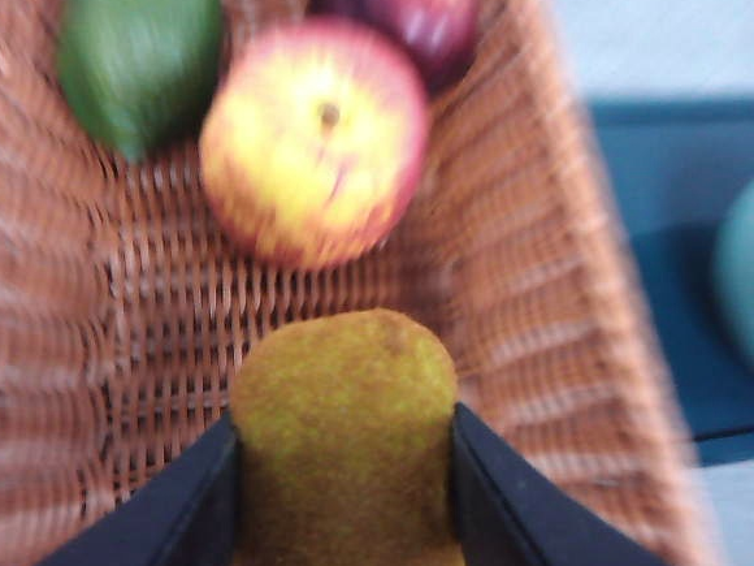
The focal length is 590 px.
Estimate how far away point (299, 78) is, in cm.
17.4
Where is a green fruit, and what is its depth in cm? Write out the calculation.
Pixel: (139, 34)
Edges: (57, 65), (217, 65)
Span in the image = 217 - 57 = 160 px
Physical span ≈ 5.2 cm
Depth = focal length * physical span / span in the image = 590 * 5.2 / 160 = 19.2 cm
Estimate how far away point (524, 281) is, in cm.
20.3
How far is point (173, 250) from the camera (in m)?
0.220
